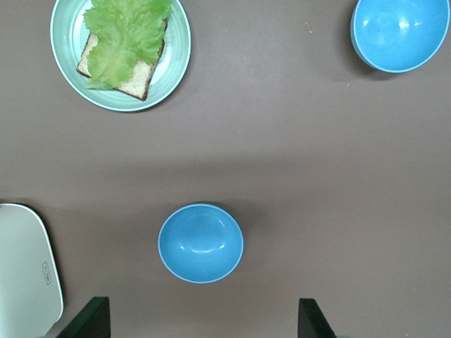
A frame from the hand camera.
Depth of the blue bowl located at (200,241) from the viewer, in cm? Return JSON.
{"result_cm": 55.2}
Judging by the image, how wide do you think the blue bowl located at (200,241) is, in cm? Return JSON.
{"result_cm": 13.3}
